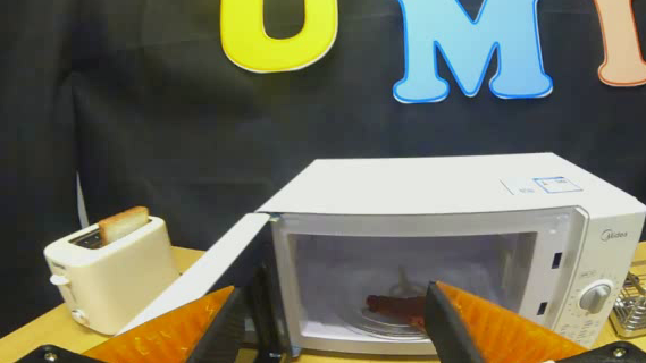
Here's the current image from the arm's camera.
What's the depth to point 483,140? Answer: 69 cm
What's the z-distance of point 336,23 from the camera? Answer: 70 cm
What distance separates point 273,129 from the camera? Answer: 77 cm
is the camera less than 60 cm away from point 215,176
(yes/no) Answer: no
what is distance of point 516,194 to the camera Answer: 31 cm
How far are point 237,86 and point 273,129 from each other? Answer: 13 cm
